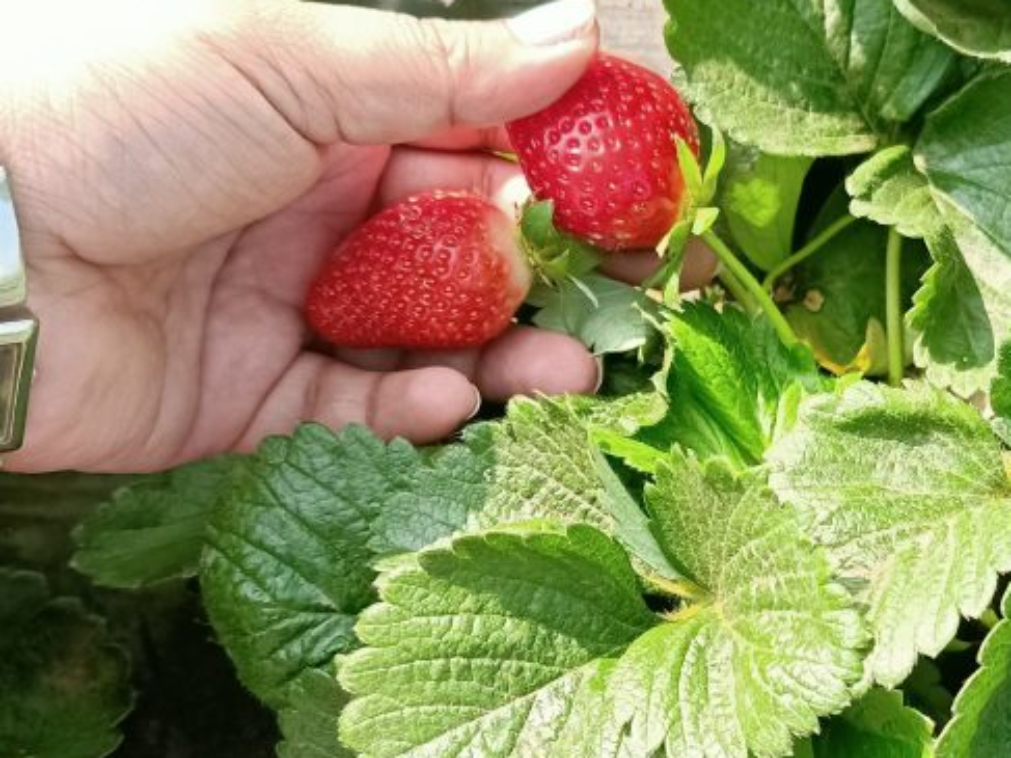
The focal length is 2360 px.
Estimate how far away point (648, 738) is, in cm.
37.8
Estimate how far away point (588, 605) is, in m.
0.394
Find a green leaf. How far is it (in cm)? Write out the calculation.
Position in the image: (590, 671)
Edge pixels: (351, 746), (835, 590)
Size in the image = sqrt((835 - 351)^2 + (746 - 590)^2) = 509 px
Real size: about 8.3 cm
Depth = focal length * real size / size in the image = 2360 * 8.3 / 509 = 38.5 cm
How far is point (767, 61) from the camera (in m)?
0.422
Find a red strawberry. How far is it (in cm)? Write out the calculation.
Position in the image: (422, 277)
Edge pixels: (304, 312), (520, 250)
Size in the image = sqrt((520 - 304)^2 + (312 - 250)^2) = 225 px
Real size: about 4.1 cm
Depth = focal length * real size / size in the image = 2360 * 4.1 / 225 = 43.0 cm
